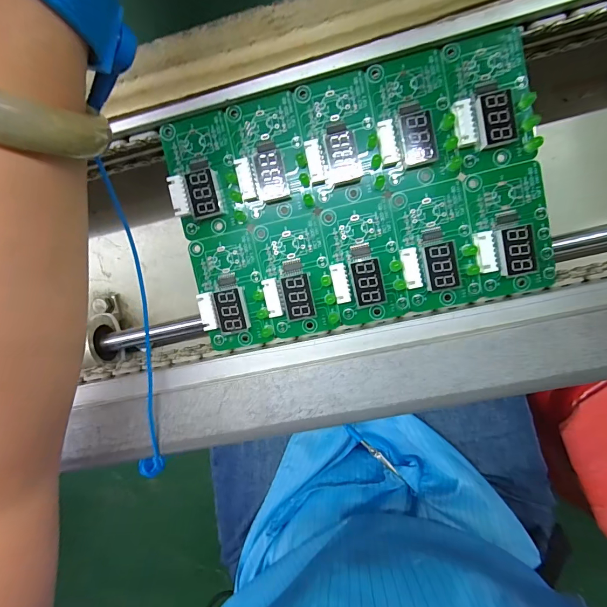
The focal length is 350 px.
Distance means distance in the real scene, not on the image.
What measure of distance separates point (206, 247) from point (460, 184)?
0.444ft

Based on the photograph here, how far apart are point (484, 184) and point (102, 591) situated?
4.445 feet

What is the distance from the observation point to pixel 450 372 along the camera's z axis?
17.5 cm

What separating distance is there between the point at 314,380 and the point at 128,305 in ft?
0.693

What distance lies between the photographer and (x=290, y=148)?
0.590 feet

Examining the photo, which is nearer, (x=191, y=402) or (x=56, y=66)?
(x=56, y=66)

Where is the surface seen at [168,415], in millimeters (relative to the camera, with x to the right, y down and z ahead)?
(-74, 62, 192)

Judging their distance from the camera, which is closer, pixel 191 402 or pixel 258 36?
pixel 258 36

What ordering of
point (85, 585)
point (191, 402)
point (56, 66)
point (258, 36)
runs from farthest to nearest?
point (85, 585) > point (191, 402) > point (258, 36) > point (56, 66)

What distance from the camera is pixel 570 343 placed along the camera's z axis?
0.550 feet

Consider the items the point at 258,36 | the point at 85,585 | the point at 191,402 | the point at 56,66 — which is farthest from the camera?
the point at 85,585

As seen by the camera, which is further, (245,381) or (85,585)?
(85,585)

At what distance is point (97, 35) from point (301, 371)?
15.3cm

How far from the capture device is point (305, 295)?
18.1cm

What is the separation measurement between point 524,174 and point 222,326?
170mm

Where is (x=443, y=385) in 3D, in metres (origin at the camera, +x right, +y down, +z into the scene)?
(0.070, 0.041, 0.176)

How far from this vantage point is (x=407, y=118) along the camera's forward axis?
0.548 ft

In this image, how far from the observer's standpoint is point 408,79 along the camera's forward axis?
0.172 meters

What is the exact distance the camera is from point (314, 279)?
18.7 cm

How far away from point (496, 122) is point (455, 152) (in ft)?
0.067

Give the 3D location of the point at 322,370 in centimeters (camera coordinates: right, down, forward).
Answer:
(1.0, 3.5, 18.0)

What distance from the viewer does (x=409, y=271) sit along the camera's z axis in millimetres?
177

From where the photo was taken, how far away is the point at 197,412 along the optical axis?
18.9cm
